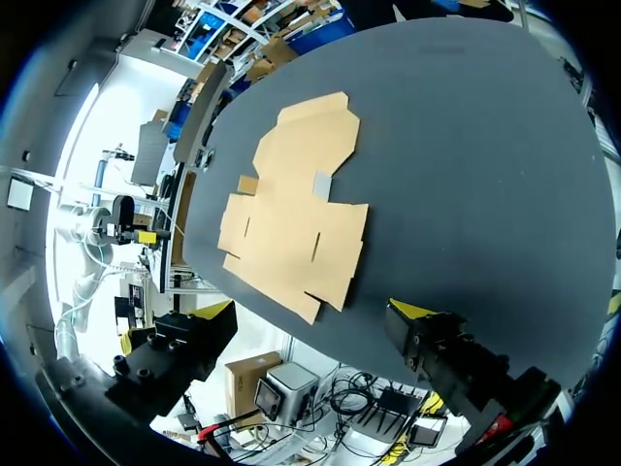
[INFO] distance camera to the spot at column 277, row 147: 0.410 meters
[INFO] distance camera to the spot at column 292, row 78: 0.442 meters
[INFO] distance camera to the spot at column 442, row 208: 0.200 meters
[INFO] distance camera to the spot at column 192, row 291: 1.324 meters
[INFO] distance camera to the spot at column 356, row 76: 0.306 meters
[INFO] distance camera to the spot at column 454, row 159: 0.194 meters
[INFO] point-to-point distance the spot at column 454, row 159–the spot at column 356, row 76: 0.260 meters
